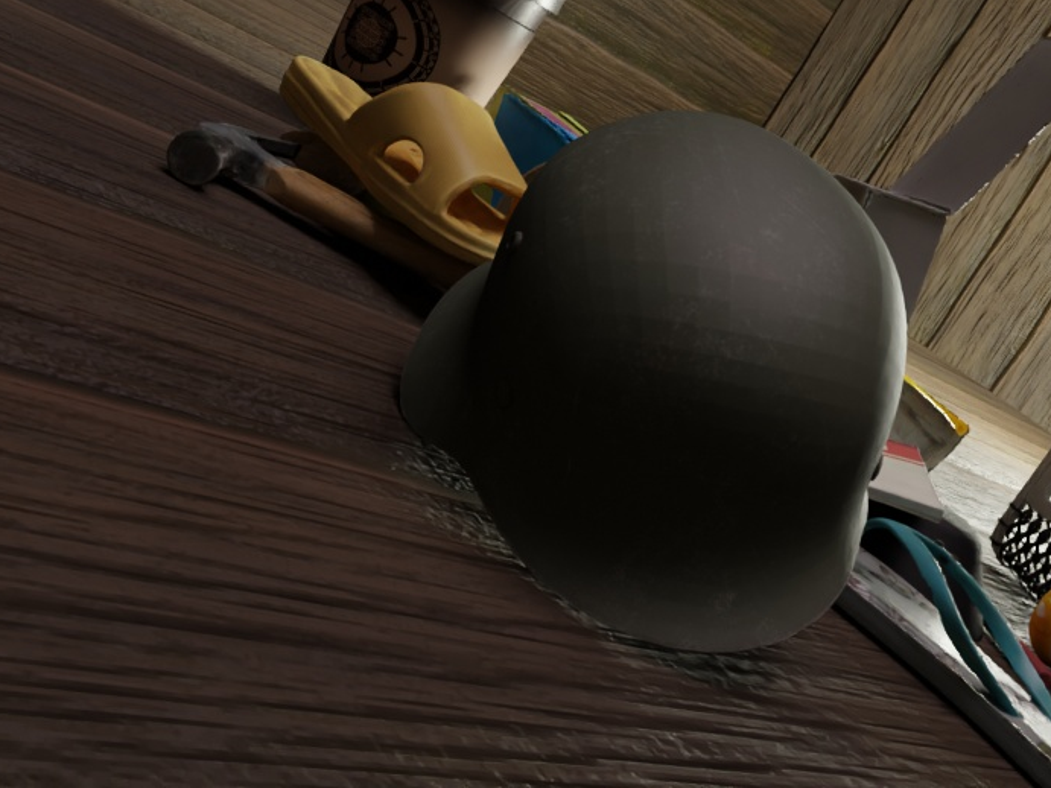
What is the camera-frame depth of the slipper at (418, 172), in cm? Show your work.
Edges: (290, 62), (510, 209)
Physical size across the view ≈ 16.7 cm
Size in pixels = √((510 - 290)² + (209 - 62)²) = 265 px
Focal length ≈ 1400 px
Distance = focal length · physical size / size in pixels = 1400 · 16.7 / 265 = 88.2 cm
